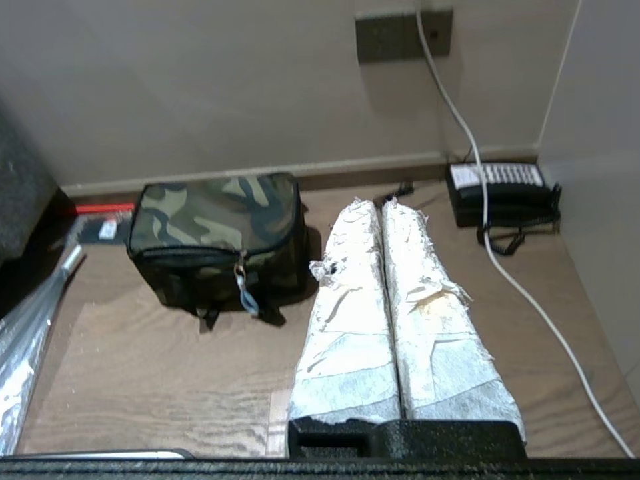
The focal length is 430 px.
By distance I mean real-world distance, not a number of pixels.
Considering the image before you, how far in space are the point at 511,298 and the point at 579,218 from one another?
204 millimetres

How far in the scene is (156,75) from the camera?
86.3 cm

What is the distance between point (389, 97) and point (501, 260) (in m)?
0.41

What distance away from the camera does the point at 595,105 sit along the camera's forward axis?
719 millimetres

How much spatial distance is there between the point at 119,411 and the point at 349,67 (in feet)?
2.52

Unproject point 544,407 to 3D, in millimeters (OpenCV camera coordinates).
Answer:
(365, 272, 677)

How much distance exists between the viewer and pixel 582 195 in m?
0.79

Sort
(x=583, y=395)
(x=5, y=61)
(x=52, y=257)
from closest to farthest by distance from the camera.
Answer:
(x=583, y=395) → (x=5, y=61) → (x=52, y=257)

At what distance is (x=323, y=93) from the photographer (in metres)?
0.88

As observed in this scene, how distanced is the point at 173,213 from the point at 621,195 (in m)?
0.78

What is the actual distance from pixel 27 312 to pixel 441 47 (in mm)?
994

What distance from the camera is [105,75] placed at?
86.6cm

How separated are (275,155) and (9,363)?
67.0 centimetres

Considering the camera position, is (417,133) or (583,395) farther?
(417,133)

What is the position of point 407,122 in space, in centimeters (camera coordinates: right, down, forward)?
(19.1, -25.6, 93.2)

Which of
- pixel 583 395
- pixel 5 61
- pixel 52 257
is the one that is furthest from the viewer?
pixel 52 257

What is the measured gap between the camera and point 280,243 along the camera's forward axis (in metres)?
0.78

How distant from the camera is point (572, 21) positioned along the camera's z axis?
0.76 meters

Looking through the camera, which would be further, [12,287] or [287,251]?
[12,287]

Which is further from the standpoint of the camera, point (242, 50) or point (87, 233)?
point (87, 233)

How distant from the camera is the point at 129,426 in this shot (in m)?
0.76

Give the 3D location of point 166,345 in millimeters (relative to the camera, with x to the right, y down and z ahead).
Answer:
(-301, 207, 858)

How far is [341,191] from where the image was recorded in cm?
106.1
